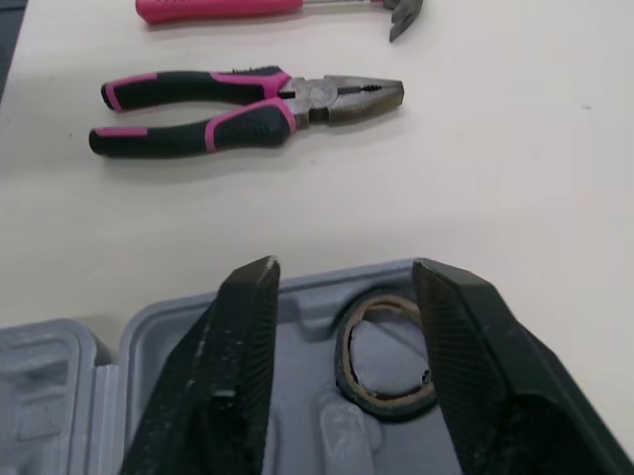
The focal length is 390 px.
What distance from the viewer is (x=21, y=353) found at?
0.133 m

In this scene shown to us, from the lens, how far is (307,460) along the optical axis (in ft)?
0.422

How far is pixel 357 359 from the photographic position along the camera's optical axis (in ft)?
0.455

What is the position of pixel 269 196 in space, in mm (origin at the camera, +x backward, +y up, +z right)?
(-189, 21, -24)

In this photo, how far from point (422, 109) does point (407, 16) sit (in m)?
0.061

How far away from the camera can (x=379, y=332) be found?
0.476ft

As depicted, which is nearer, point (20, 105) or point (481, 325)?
point (481, 325)

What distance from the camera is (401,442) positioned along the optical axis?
0.128m

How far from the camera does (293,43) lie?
9.43 inches

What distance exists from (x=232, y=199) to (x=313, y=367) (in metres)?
0.090

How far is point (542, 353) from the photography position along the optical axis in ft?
0.209

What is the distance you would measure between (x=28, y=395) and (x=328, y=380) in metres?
0.111

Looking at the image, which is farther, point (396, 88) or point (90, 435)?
point (396, 88)

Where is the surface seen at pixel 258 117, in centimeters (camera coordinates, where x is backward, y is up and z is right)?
(-18.6, 5.9, -2.9)

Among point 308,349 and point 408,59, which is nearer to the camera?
point 308,349

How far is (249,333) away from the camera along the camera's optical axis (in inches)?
2.60

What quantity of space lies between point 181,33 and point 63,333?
20.0cm

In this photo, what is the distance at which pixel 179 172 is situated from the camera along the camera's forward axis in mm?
196

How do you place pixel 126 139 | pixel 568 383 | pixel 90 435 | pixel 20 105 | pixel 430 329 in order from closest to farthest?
1. pixel 568 383
2. pixel 430 329
3. pixel 90 435
4. pixel 126 139
5. pixel 20 105

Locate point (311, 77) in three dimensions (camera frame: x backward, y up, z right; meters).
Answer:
(-0.225, 0.095, -0.004)

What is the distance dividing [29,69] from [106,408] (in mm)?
227

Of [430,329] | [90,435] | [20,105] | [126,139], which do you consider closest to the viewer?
[430,329]

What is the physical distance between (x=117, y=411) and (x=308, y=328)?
6.9cm
